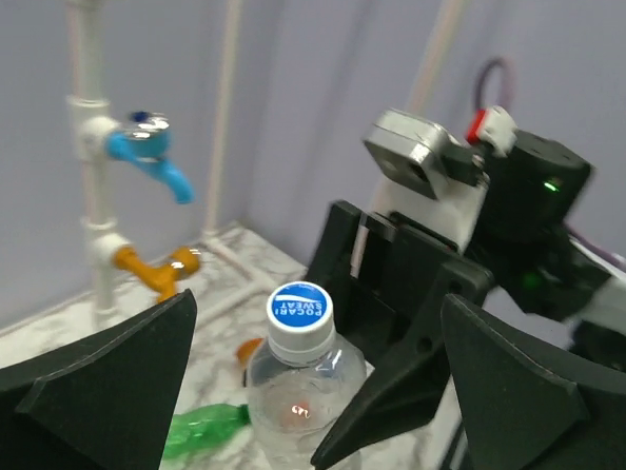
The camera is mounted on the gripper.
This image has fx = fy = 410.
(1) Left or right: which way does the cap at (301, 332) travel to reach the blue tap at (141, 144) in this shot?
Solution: Left.
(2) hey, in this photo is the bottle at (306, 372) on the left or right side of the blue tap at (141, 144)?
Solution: Right.
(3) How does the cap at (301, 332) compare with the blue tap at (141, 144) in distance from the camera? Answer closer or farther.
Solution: Closer.
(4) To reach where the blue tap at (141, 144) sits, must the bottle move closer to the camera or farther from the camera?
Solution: Farther.
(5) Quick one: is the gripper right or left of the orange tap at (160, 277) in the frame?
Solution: Right.
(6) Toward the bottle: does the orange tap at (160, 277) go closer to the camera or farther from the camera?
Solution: Closer.
